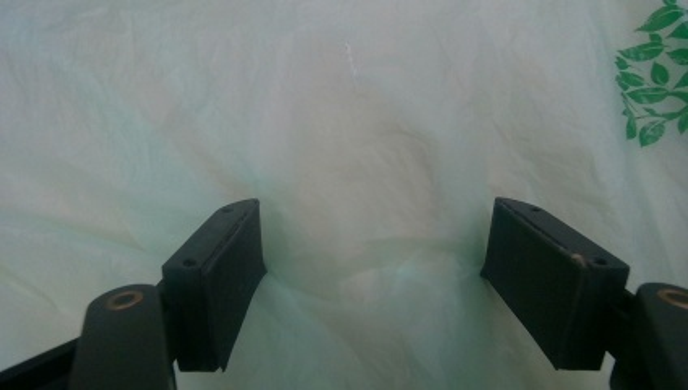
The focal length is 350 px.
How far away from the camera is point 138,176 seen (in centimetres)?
11.4

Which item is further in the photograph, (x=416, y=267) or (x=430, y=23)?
(x=430, y=23)

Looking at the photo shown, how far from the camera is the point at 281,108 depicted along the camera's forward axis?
0.120 metres

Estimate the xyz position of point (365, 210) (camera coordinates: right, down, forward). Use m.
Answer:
(0.007, 0.004, 0.109)

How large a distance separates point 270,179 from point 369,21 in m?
0.069

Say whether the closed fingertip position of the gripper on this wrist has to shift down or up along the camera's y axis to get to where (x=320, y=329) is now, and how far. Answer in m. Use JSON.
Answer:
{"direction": "down", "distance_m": 0.029}

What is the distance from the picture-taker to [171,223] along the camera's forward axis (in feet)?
0.358

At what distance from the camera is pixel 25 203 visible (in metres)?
0.112

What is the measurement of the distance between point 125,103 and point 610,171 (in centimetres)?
16.2

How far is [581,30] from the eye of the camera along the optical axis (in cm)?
12.3

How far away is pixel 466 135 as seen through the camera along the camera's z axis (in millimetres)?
116

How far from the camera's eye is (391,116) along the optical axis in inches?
4.69

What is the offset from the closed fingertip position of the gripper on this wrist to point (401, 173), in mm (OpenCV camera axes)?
(10, -16, 0)

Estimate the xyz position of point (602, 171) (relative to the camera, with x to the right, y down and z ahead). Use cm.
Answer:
(8.2, -0.8, 11.0)

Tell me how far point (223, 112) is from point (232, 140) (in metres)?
0.011

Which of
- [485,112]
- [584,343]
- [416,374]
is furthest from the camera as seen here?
[485,112]

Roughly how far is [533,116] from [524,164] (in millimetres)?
18

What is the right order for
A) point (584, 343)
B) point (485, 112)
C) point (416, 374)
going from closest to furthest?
point (584, 343), point (416, 374), point (485, 112)

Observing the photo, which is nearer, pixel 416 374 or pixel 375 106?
pixel 416 374

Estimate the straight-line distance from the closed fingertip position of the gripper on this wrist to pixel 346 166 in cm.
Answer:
2.0

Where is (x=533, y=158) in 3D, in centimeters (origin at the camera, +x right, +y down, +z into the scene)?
(6.1, -1.2, 11.2)

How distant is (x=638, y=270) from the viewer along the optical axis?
0.101 m

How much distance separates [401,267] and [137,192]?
0.284 ft

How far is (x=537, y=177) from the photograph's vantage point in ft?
0.361

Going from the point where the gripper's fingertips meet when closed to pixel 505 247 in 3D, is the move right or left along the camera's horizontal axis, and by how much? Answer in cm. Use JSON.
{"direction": "right", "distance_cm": 2.9}

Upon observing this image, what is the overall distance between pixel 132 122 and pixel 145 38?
3.5cm

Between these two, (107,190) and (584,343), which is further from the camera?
(107,190)
